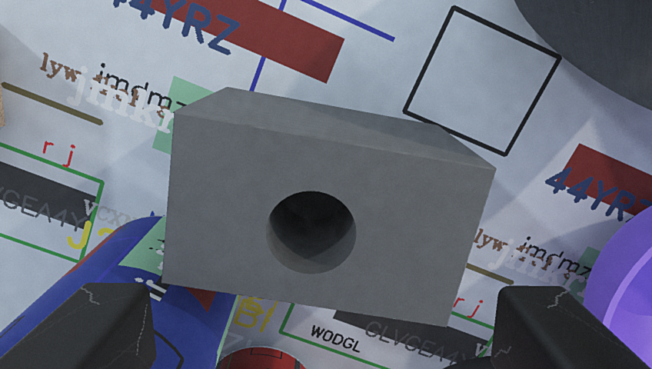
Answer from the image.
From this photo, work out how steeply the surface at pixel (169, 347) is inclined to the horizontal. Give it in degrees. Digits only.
90

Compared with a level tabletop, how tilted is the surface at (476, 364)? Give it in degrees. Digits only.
90

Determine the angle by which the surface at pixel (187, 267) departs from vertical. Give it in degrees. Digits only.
90

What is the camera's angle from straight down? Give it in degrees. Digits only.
18

